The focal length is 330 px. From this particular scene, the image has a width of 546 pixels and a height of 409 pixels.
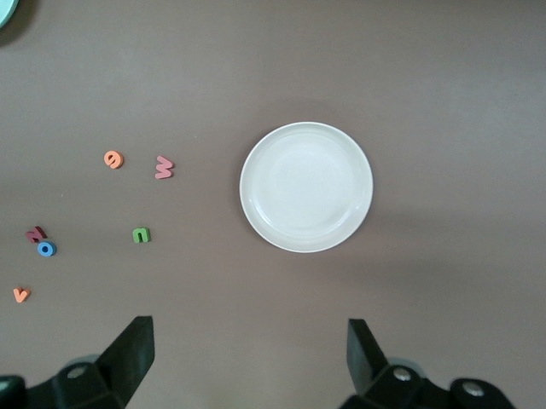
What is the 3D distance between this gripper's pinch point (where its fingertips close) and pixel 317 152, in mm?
373

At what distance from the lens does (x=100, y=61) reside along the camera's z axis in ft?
1.597

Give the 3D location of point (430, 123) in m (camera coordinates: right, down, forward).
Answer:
(0.233, -0.125, 0.493)

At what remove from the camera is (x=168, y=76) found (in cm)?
48.9

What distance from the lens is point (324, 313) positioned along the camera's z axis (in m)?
0.562

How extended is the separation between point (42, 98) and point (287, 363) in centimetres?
58.9

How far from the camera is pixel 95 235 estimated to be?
543mm

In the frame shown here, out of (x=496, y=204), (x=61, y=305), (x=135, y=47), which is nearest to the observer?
(x=135, y=47)

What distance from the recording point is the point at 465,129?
0.494 meters

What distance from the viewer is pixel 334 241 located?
0.516 meters

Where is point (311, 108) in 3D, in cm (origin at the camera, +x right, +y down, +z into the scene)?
(5.5, -14.6, 49.3)

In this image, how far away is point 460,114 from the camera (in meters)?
0.490

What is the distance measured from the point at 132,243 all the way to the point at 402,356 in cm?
50.2

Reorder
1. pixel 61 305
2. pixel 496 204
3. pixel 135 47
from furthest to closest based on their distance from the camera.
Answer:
pixel 61 305
pixel 496 204
pixel 135 47

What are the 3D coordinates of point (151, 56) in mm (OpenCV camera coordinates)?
(-183, -221, 484)

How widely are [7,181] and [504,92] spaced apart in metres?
0.783

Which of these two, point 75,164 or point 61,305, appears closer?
point 75,164

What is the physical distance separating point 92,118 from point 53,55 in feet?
0.342

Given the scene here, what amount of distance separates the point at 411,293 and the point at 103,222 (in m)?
0.523

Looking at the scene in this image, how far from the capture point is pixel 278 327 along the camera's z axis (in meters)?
0.569

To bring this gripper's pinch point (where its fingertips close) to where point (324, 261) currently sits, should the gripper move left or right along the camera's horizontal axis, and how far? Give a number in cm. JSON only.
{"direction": "right", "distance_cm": 9.2}

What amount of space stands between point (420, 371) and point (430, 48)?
0.531 metres

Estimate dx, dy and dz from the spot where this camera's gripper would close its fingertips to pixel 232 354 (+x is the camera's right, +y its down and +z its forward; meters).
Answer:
(-0.065, 0.205, 0.419)

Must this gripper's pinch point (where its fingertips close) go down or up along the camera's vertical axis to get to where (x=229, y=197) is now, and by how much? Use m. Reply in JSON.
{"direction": "up", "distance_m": 0.073}

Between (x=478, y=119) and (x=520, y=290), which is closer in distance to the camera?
(x=478, y=119)

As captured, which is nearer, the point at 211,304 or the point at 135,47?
the point at 135,47

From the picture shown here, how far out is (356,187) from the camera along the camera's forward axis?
50.5cm
